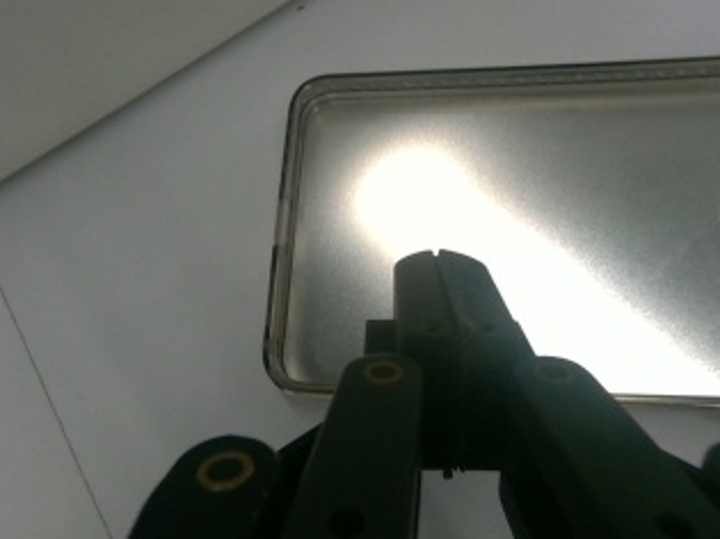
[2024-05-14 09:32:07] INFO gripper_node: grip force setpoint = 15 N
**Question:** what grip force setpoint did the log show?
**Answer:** 15 N

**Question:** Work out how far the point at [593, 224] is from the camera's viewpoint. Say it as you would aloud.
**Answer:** Eleven centimetres

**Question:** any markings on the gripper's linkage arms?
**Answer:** Yes, there are brass-coloured rings around the holes at the joints.

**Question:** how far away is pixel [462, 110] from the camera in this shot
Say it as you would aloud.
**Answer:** Twelve centimetres

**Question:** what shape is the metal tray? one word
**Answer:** Rectangular

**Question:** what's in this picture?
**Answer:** A closed dark gripper is over a shiny silver metal tray with rounded corners, on a white surface.

